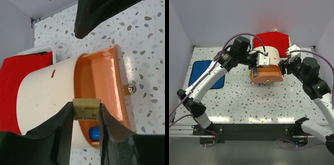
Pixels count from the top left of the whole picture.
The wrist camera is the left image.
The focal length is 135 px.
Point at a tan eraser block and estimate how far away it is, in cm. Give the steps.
Pixel: (87, 106)
Edges: (86, 120), (86, 98)
Size in pixels = 120 - 98 = 22 px
Real size ≈ 2.2 cm
Distance = focal length × real size / size in pixels = 135 × 2.2 / 22 = 13.5 cm
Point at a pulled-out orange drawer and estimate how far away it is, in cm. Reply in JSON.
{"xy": [100, 77], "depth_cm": 30.6}
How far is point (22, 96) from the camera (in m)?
0.305
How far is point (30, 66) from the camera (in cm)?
50.7
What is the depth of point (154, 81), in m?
0.421
